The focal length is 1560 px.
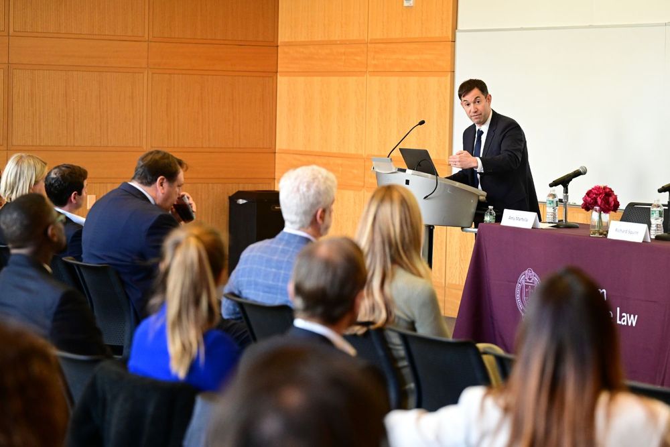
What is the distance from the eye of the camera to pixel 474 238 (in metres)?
13.2

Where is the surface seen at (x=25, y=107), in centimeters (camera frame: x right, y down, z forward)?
(-290, -109, 1466)

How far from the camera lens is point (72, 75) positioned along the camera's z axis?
48.8 ft

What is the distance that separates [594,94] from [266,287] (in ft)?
21.5

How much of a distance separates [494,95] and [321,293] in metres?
9.15

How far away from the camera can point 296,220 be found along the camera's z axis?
623 centimetres

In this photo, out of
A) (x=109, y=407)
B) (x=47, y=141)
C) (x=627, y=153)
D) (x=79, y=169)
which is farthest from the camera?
(x=47, y=141)

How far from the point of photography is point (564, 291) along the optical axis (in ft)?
9.35

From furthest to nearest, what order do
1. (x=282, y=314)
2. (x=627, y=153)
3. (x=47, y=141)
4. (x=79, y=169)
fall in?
(x=47, y=141), (x=627, y=153), (x=79, y=169), (x=282, y=314)

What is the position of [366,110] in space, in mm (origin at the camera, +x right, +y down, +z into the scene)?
(292, -1060, 14645)

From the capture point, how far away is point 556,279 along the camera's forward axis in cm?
291

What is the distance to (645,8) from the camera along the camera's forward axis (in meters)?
11.3

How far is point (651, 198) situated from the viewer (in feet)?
37.3

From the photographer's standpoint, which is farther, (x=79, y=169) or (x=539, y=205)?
(x=539, y=205)

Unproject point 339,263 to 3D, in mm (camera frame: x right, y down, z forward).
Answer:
(11, 104, 4040)

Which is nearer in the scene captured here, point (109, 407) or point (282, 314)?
point (109, 407)

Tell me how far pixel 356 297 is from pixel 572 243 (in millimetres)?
4120

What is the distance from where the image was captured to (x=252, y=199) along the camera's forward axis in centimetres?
1534

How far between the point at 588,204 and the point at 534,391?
559 centimetres

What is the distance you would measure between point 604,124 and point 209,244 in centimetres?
792

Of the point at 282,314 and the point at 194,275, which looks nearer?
the point at 194,275

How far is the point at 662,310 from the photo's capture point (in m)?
7.39

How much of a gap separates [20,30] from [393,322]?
9.74m
